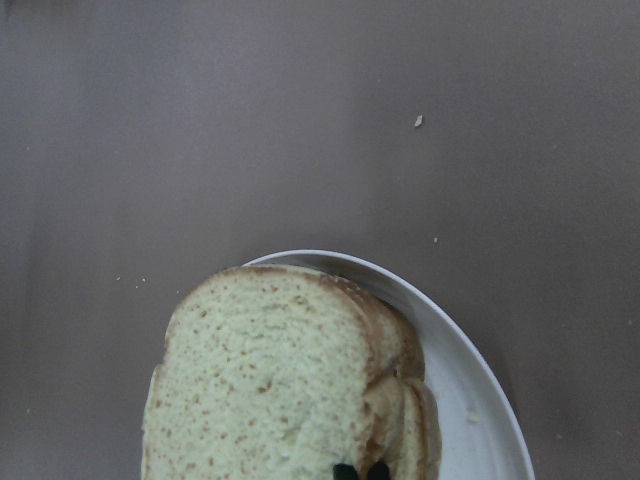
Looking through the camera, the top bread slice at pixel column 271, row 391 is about 15 cm away.
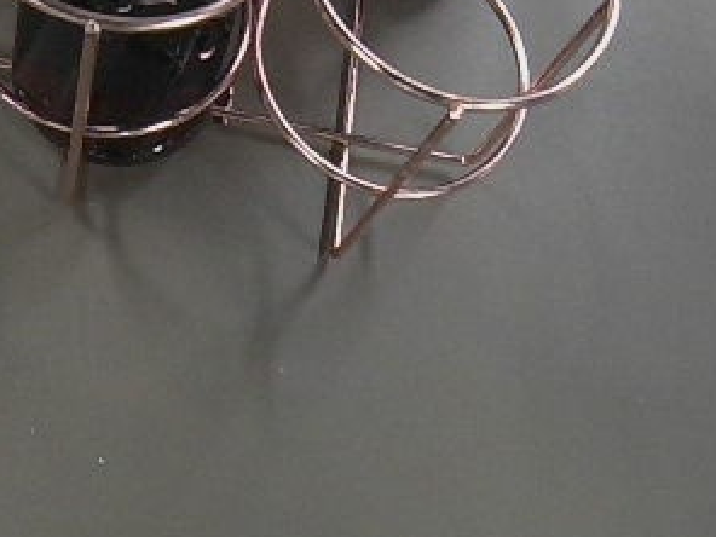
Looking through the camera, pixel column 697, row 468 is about 40 cm away.
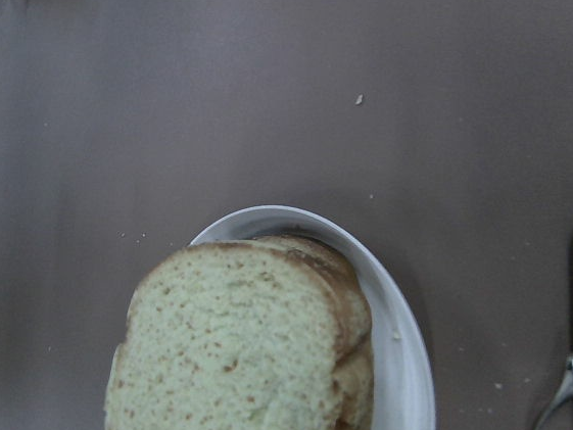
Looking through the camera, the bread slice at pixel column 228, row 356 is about 16 cm away.
